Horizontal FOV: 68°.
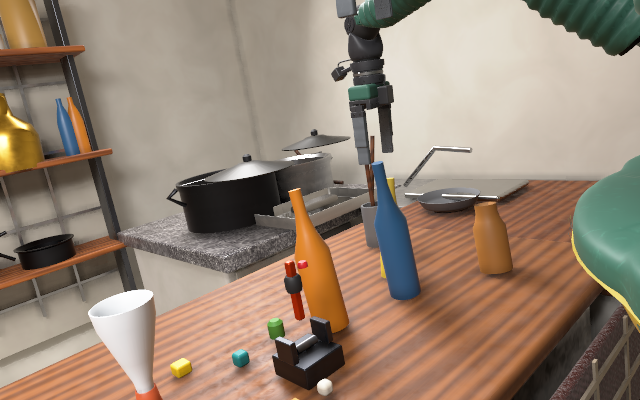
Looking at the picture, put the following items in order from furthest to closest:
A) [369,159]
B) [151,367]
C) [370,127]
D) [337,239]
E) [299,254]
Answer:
[370,127] > [337,239] > [299,254] > [369,159] > [151,367]

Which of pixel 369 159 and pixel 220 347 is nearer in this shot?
pixel 369 159

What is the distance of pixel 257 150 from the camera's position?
4092mm

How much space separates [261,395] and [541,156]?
1992 millimetres

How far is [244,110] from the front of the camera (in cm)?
398.7

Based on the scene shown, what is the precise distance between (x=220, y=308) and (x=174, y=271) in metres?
1.246

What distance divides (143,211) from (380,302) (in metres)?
2.587

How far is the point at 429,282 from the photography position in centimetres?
135.8

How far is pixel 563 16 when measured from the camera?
25.67 inches

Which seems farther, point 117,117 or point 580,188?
point 117,117

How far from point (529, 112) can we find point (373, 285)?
149.4cm

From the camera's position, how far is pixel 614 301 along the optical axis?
131.3 centimetres

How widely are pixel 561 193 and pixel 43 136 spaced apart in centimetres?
285.3

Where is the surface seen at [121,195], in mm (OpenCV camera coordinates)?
(-1383, -31, 3322)

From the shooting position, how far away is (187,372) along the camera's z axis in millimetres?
1094

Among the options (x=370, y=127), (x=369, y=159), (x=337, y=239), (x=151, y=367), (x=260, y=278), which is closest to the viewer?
(x=151, y=367)

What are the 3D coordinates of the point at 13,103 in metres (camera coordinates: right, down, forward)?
(-1.771, -0.558, 2.756)

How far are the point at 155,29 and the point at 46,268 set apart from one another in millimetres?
1841

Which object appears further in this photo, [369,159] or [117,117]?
[117,117]

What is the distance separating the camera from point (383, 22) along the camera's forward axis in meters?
0.879

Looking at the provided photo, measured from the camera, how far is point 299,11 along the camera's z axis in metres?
3.329

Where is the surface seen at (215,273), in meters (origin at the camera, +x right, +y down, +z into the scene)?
(-0.491, 0.345, 2.241)

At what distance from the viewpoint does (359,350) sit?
1.069 m
